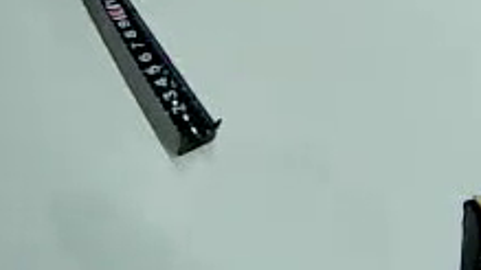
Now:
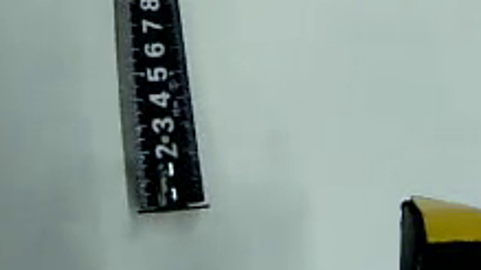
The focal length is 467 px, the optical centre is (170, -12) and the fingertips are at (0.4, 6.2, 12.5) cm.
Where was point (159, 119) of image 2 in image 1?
[166, 93]
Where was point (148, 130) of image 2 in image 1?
[163, 100]
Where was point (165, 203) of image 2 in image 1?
[193, 141]
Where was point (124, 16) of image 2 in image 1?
[118, 43]
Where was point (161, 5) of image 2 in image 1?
[138, 33]
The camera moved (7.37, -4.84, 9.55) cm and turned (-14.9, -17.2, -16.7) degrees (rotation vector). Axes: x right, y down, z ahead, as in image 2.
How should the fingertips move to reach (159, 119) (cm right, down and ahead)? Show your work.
Same point in image 1: (166, 93)
Lens distortion: small
With the camera's turn undone = (166, 93) rotated by (14.9, 17.2, 16.7) degrees = (294, -13)
Shift in x = 294 − 159 = 135 px
Pixels from centre = 294 − 170 = 124 px
Depth = (focal length × move right − pixels from centre × move ahead) ÷ shift = (467 × 7.37 − 124 × 9.55) ÷ 135 = (3441.79 − 1184.2) ÷ 135 = 2257.59 ÷ 135 = 16.7 cm
Right of the camera = (x − centre x) × depth ÷ focal length = (159 − 170) × 16.7 ÷ 467 = -0.4 cm
Down from the camera = (y − centre y) × depth ÷ focal length = (119 − (-12)) × 16.7 ÷ 467 = 4.7 cm
Offset = (right, down, depth) − fingertips = (-0.4, 4.7, 16.7) − (0.4, 6.2, 12.5) = (-0.8, -1.5, 4.2) cm
Between the fingers? no
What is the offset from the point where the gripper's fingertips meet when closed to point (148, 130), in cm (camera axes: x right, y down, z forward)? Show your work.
Same point in image 1: (163, 100)
Lens distortion: small
With the camera's turn undone = (163, 100) rotated by (14.9, 17.2, 16.7) degrees = (289, -7)
Shift in x = 289 − 148 = 141 px
Pixels from centre = 289 − 170 = 119 px
Depth = (focal length × move right − pixels from centre × move ahead) ÷ shift = (467 × 7.37 − 119 × 9.55) ÷ 141 = (3441.79 − 1136.45) ÷ 141 = 2305.34 ÷ 141 = 16.3 cm
Right of the camera = (x − centre x) × depth ÷ focal length = (148 − 170) × 16.3 ÷ 467 = -0.8 cm
Down from the camera = (y − centre y) × depth ÷ focal length = (130 − (-12)) × 16.3 ÷ 467 = 5.0 cm
Offset = (right, down, depth) − fingertips = (-0.8, 5.0, 16.3) − (0.4, 6.2, 12.5) = (-1.2, -1.2, 3.8) cm
Between the fingers? no
